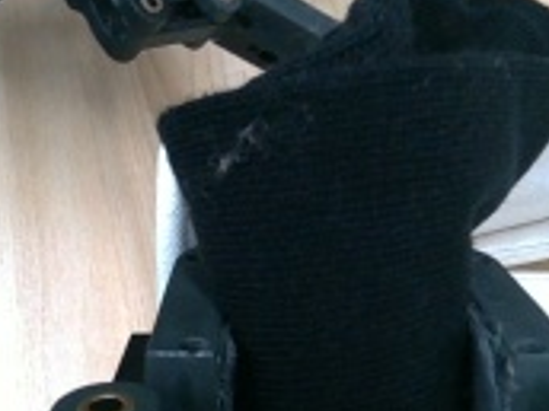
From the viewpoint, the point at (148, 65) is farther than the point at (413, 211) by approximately 8 in.
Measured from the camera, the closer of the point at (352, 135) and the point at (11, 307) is the point at (352, 135).
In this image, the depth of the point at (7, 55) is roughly 11 in.
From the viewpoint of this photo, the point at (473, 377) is 3 in away.
